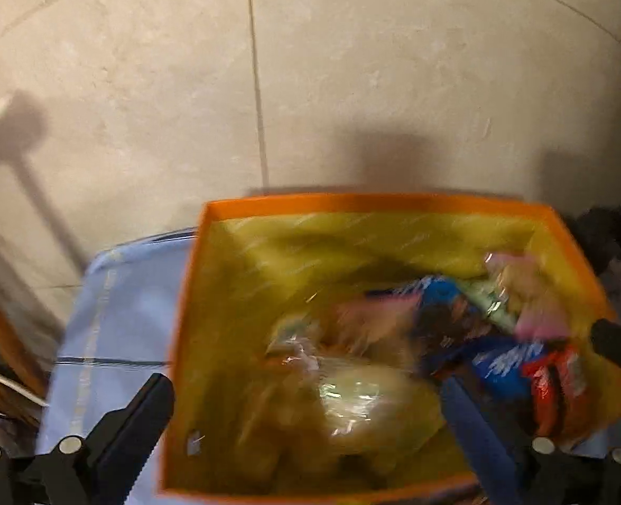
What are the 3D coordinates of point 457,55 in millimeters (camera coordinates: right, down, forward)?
(134, -185, 237)

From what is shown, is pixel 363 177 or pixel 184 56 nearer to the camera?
pixel 184 56

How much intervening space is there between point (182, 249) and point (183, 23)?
0.243m

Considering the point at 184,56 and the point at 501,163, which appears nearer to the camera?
the point at 184,56

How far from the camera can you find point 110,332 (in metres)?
0.285

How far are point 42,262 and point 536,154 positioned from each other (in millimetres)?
663

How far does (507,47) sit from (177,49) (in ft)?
0.979

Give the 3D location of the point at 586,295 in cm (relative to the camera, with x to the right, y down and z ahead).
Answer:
(24.2, 2.9, 20.7)

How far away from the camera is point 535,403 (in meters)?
0.179

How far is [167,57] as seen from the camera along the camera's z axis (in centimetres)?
22.2

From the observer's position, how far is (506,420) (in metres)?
0.069

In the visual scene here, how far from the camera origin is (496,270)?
28.2 cm

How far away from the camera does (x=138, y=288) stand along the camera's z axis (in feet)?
1.055

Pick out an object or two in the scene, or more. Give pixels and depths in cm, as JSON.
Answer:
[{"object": "blue cloth", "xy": [121, 319], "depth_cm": 29.6}, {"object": "orange-rimmed box", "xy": [364, 201], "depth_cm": 26.7}]

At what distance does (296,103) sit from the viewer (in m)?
0.268

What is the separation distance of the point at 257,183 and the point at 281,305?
0.124 metres

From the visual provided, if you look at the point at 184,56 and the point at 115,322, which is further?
the point at 115,322

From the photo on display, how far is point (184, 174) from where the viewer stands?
30.4 centimetres
